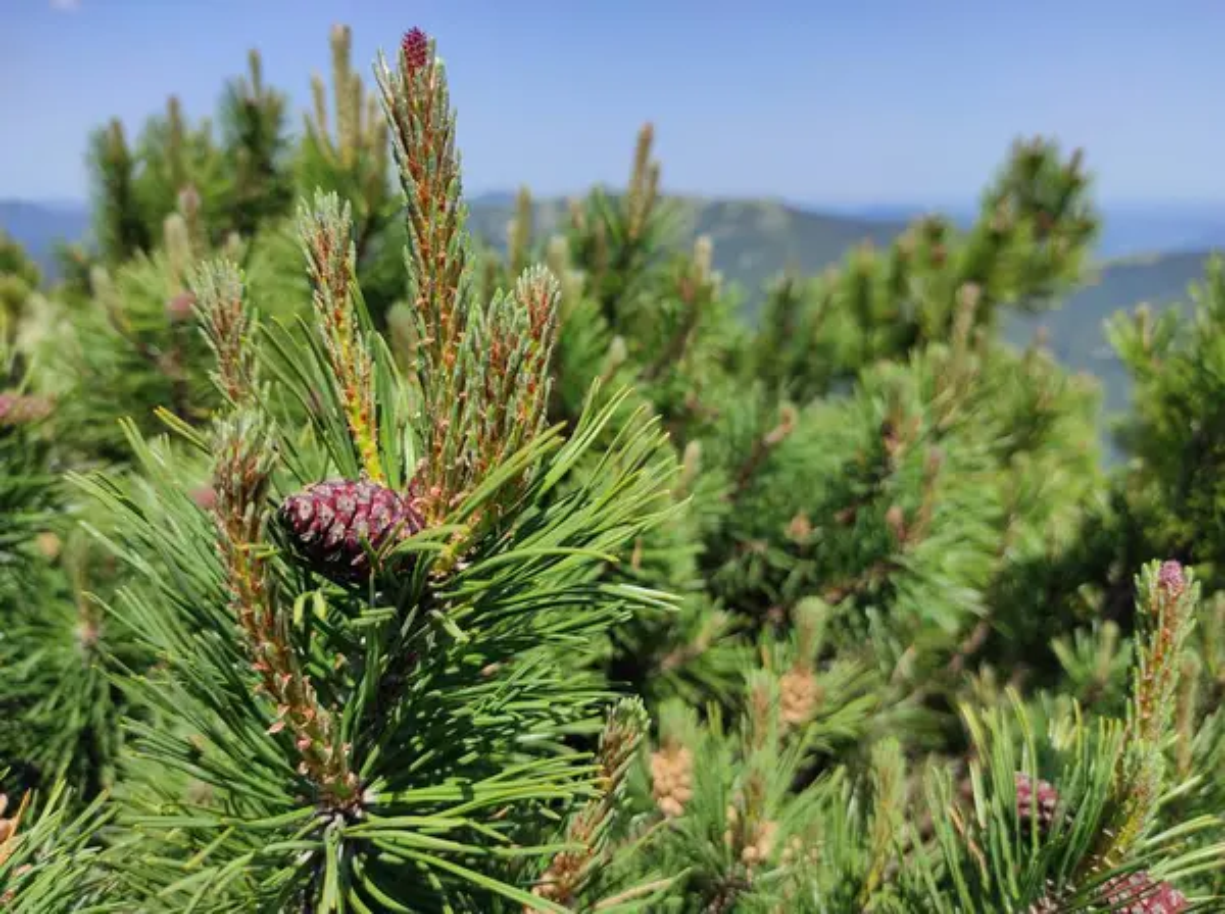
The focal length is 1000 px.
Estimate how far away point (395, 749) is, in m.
0.320
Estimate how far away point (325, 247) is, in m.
0.297
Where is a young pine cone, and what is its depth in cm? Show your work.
Position in the image: (348, 525)
Endpoints: (288, 531), (421, 517)
Span in the image = √((421 − 288)² + (531 − 517)²) = 134 px
Actual span ≈ 3.7 cm
Depth = focal length × actual span ÷ span in the image = 1000 × 3.7 ÷ 134 = 27.6 cm
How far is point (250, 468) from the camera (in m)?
0.245
